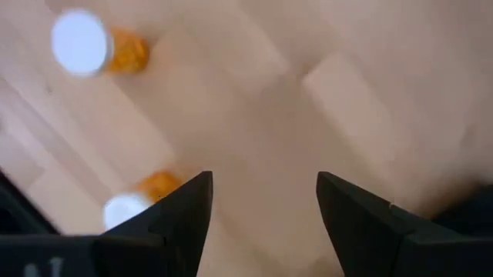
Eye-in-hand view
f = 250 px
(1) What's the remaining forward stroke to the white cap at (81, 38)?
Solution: Roughly 9.5 cm.
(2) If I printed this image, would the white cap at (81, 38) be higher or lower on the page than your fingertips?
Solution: Higher.
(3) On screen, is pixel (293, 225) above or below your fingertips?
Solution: Below.
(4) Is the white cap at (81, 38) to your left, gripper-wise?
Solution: Yes.
